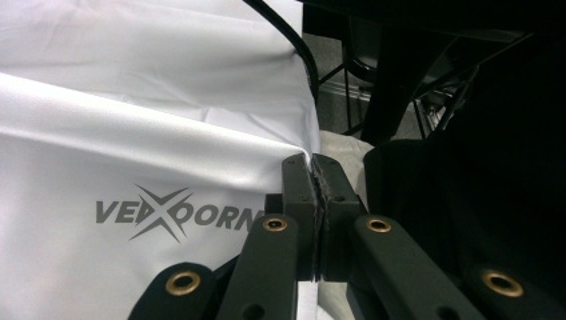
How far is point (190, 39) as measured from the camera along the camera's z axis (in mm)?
289

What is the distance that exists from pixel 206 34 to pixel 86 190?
20.6 centimetres

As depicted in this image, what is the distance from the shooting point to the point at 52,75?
224 mm

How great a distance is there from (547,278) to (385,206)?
13.5 centimetres

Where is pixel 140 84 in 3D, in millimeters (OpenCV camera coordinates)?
(-117, -62, 238)

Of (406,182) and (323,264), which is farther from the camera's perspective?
(406,182)

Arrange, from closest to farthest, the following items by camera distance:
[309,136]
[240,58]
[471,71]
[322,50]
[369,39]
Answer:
[309,136] → [240,58] → [471,71] → [369,39] → [322,50]

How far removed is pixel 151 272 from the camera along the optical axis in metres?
0.15

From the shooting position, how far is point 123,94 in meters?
0.23

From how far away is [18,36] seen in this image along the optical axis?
0.24 metres

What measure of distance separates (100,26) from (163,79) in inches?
3.66

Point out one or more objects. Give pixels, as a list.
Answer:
- cloth [166,134]

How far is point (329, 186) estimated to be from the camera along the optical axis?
8.9 cm

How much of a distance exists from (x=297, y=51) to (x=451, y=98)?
731 millimetres

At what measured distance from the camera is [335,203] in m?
0.08

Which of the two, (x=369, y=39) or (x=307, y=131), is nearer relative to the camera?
(x=307, y=131)

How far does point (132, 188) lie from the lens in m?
0.16

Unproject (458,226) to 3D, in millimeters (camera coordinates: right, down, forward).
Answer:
(155, 58, 255)
